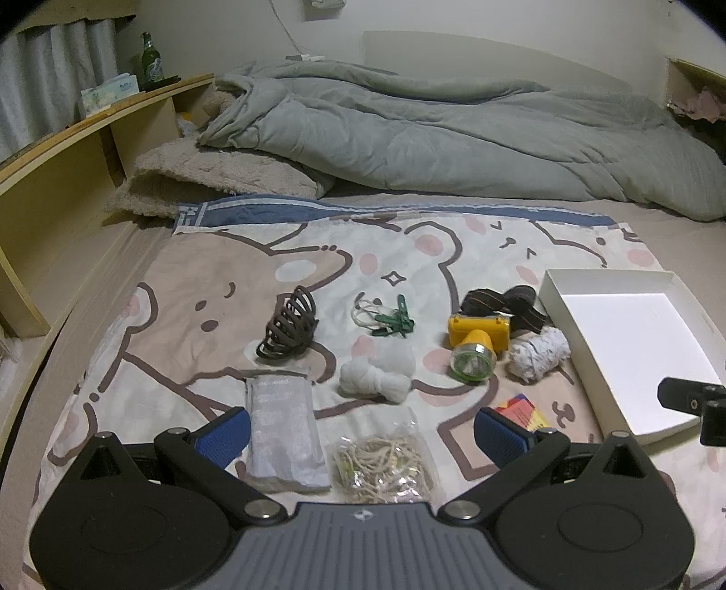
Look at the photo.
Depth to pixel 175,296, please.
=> 458 mm.
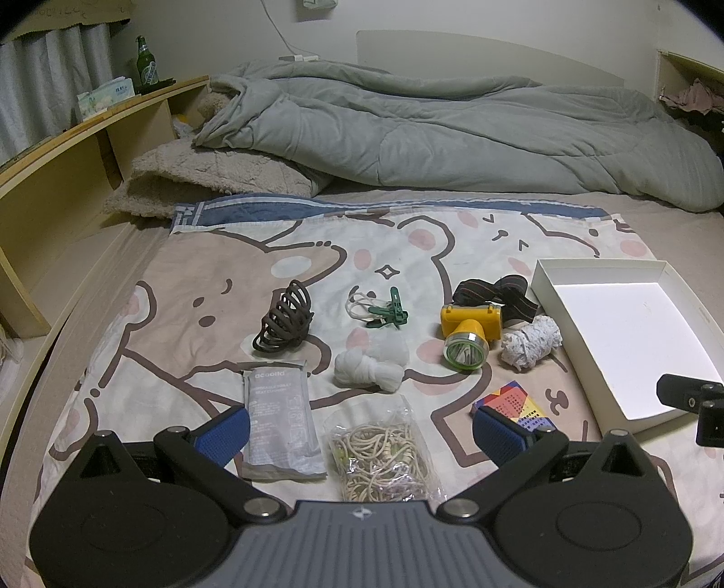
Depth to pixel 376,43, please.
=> 859 mm.
